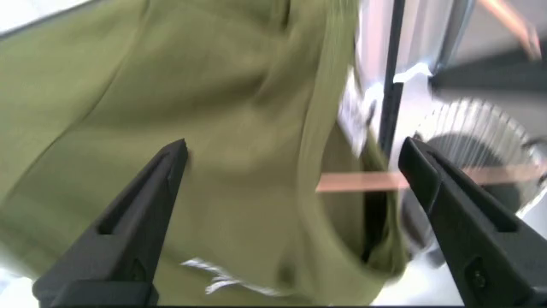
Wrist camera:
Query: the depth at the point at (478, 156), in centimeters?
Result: 96.9 cm
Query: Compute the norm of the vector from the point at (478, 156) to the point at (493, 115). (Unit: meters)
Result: 0.179 m
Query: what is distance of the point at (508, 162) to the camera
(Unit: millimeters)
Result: 823 mm
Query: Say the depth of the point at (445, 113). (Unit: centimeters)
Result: 93.4 cm
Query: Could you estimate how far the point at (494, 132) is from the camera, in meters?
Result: 0.864 m
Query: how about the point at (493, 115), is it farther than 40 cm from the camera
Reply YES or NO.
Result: YES
